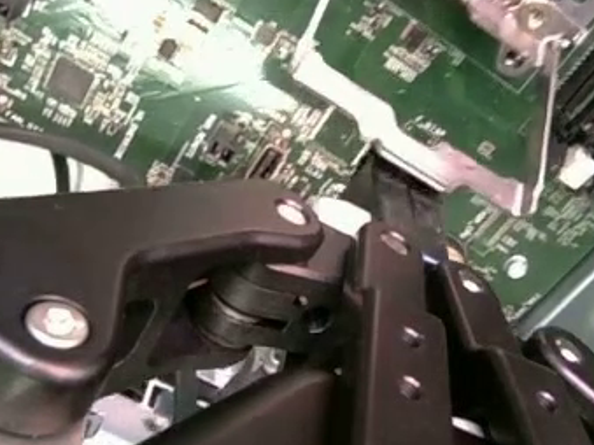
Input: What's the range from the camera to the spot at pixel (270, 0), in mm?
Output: Around 187mm.
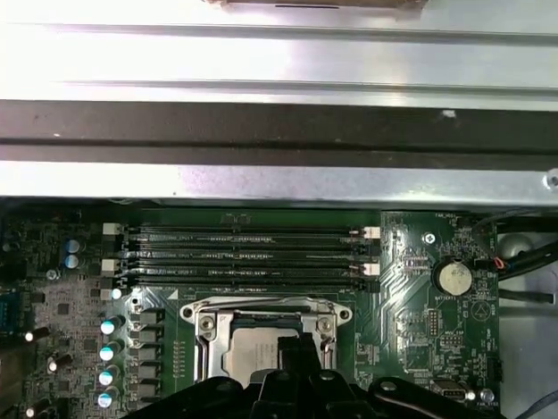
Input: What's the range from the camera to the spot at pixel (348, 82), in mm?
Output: Around 248mm.
